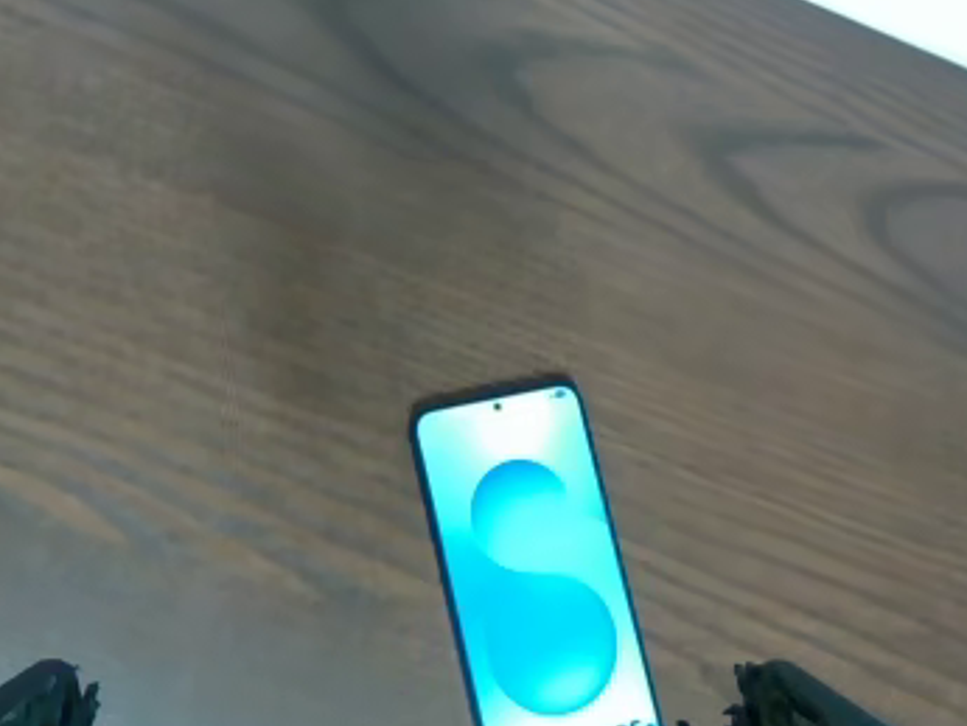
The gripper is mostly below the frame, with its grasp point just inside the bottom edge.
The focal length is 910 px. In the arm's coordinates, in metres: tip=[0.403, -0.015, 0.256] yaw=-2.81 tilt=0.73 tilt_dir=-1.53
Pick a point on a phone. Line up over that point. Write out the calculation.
Phone: at (556, 674)
Going straight down, the gripper lands at: (227, 637)
Offset right in the image ≈ 0.128 m
Offset up in the image ≈ -0.013 m
Image right, in the arm's axes = (cos(yaw), sin(yaw)) = (cos(-2.81), sin(-2.81)) = (-0.946, -0.326)
Image up, in the arm's axes = (-sin(yaw), cos(yaw)) = (0.326, -0.946)
Move = offset right · image right + offset up · image up = 0.128 · (-0.946, -0.326) + (-0.013) · (0.326, -0.946) = (-0.125, -0.029) m
Target = tip + move = (0.403, -0.015) + (-0.125, -0.029) = (0.278, -0.044) m
Length of the move = √((-0.125)² + (-0.029)²) = 0.128 m
Already lined up (within 0.02 m)? 0.128 ≥ 0.02, so no
